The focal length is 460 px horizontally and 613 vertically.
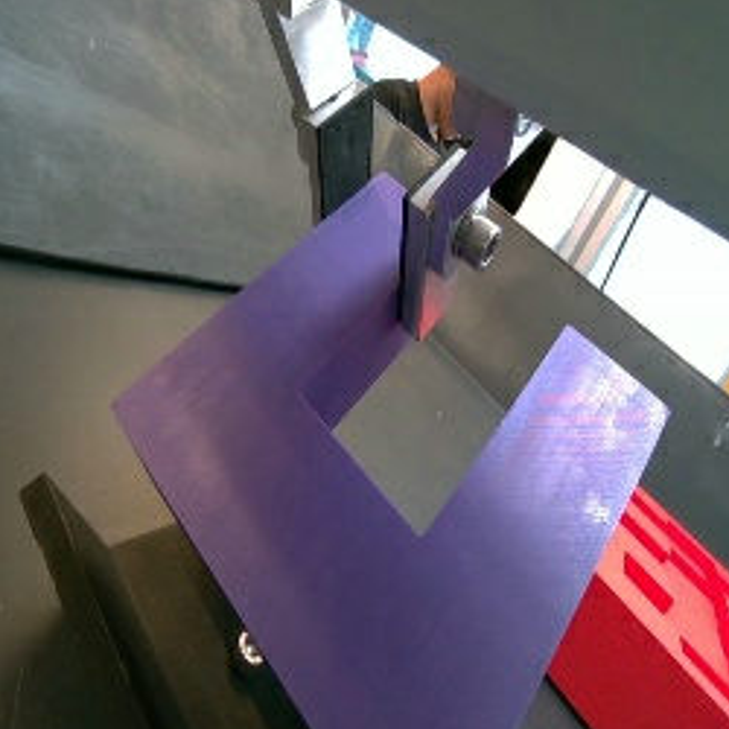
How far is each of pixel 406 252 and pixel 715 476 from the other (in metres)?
0.45

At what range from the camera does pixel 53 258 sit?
0.777 ft

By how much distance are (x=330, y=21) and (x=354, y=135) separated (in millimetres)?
36

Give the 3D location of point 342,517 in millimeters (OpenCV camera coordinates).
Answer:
(-7, 36, 144)

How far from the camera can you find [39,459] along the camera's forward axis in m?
0.16

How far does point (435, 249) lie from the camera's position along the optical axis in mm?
175

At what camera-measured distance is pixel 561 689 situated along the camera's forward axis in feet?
0.77

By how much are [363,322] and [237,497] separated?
7.1cm

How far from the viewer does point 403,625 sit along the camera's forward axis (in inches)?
5.14

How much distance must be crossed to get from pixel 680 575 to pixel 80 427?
39.4 cm

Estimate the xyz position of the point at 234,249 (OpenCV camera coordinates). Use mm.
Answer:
(-99, -66, 345)

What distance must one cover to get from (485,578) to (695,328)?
0.54 m

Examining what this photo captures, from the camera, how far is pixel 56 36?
0.820 ft

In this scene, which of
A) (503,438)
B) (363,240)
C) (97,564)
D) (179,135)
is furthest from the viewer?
(179,135)

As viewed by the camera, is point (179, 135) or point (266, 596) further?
point (179, 135)

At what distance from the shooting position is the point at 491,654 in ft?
0.42

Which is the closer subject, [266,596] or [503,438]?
[266,596]

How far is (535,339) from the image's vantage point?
53.3cm

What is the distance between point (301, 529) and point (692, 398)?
48.4 cm

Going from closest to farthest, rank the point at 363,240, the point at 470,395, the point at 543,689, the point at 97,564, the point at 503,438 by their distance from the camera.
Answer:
the point at 97,564, the point at 503,438, the point at 363,240, the point at 543,689, the point at 470,395

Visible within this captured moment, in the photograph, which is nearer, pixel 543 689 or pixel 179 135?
pixel 543 689

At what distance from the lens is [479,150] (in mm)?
151

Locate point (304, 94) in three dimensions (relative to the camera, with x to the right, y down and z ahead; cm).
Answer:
(-2.5, -8.4, 18.7)
